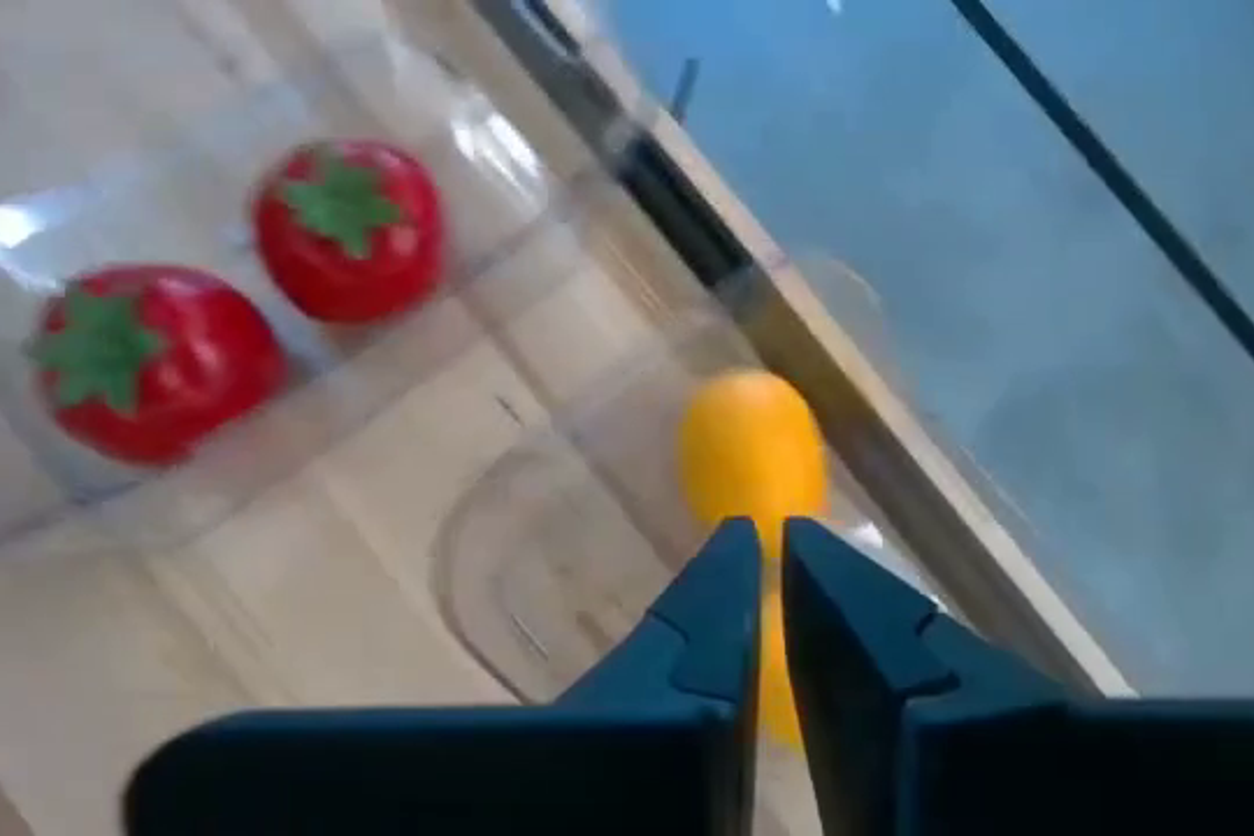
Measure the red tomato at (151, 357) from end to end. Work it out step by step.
Physical span ≈ 6.2 cm
Opposite edges: (92, 272), (206, 436)
Span in the image = √((206 - 92)² + (436 - 272)²) = 200 px
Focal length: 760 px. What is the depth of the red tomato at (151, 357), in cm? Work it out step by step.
Depth = focal length × physical span / span in the image = 760 × 6.2 / 200 = 23.6 cm
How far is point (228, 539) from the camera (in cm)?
28.1
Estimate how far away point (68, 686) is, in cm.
25.9
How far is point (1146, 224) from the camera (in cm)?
153.0
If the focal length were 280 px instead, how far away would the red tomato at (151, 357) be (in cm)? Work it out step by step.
Depth = focal length × physical span / span in the image = 280 × 6.2 / 200 = 8.7 cm
